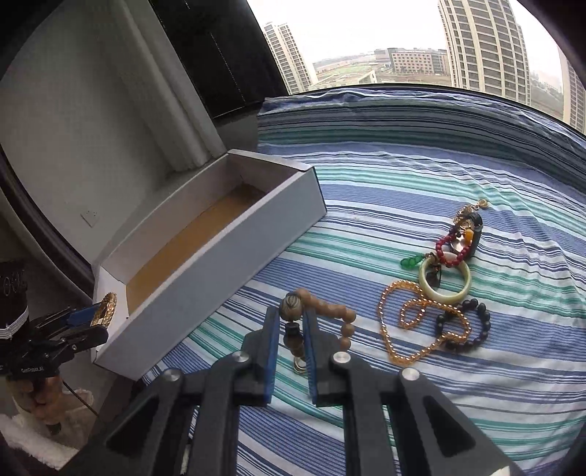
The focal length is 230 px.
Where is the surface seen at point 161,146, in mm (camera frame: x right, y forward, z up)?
(-626, 881, 518)

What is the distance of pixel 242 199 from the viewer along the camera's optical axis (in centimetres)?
54.3

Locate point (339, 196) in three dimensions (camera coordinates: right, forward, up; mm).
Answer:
(100, 430, 113)

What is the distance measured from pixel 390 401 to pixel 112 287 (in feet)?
1.984

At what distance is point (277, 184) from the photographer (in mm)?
443

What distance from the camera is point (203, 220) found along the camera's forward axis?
1.799 ft

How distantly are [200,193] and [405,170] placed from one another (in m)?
0.503

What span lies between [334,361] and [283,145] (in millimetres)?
747

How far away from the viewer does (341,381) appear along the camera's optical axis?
0.219 ft

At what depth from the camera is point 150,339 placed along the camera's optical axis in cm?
29.1

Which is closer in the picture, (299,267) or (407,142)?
(299,267)

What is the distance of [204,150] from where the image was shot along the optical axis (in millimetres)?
862

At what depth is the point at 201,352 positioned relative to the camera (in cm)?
30.6

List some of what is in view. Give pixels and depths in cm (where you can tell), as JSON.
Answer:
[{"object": "white box", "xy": [220, 264], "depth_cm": 31.8}, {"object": "black bead bracelet", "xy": [476, 330]}, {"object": "pale jade bangle", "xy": [445, 282]}, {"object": "brown wooden bead bracelet", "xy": [339, 313]}, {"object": "striped cloth", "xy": [440, 190], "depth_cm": 34.9}, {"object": "amber bead necklace", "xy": [403, 322]}]

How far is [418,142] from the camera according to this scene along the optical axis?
46.4 cm

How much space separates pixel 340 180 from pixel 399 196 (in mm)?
139

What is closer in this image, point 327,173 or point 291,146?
point 327,173

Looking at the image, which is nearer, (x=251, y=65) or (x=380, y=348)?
(x=380, y=348)
